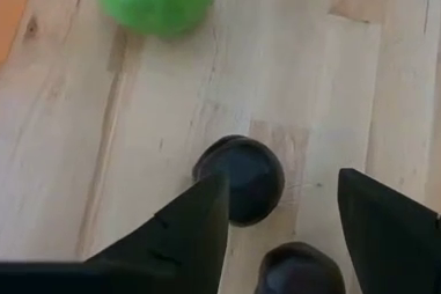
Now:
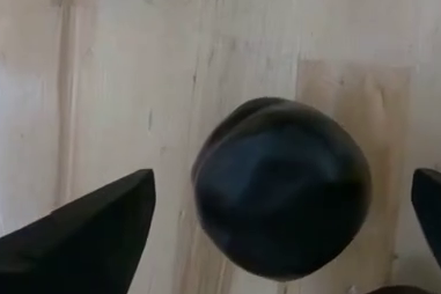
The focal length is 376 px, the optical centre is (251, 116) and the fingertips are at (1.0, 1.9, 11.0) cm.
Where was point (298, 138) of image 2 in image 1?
[253, 152]
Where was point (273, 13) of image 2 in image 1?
[240, 92]
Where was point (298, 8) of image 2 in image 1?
[253, 92]
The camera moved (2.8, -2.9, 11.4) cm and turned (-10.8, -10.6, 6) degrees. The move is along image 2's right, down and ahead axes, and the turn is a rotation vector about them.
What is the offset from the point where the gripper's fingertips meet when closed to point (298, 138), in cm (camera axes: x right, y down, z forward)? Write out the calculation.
In image 1: (253, 152)
Lens distortion: small
With the camera's turn undone = (253, 152) rotated by (10.8, 10.6, -6) degrees = (324, 77)
Parallax in y = 77 − 138 = -61 px
Pixels from centre = 77 − 116 = -39 px
Depth = (focal length × move down − pixels from centre × move ahead) / parallax = (376 × (-2.9) − (-39) × 11.4) / (-61) = (-1090.4 − (-444.6)) / (-61) = -645.8 / (-61) = 10.6 cm
Right of the camera = (x − centre x) × depth / focal length = (298 − 251) × 10.6 / 376 = 1.3 cm
Down from the camera = (y − centre y) × depth / focal length = (138 − 116) × 10.6 / 376 = 0.6 cm
From the fingertips = (right, down, depth) − fingertips = (1.3, 0.6, 10.6) − (1.0, 1.9, 11.0) = (0.3, -1.3, -0.4) cm
Between the fingers? maybe
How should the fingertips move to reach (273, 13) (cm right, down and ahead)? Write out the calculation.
In image 1: (240, 92)
Lens distortion: small, but the parallax is too slight for a reliable depth
Estimated depth ≈ 14.9 cm
Right of the camera = (x − centre x) × depth / focal length = (273 − 251) × 14.9 / 376 = 0.9 cm
Down from the camera = (y − centre y) × depth / focal length = (13 − 116) × 14.9 / 376 = -4.1 cm
From the fingertips = (right, down, depth) − fingertips = (0.9, -4.1, 14.9) − (1.0, 1.9, 11.0) = (-0.1, -6.0, 3.9) cm
Between the fingers? no
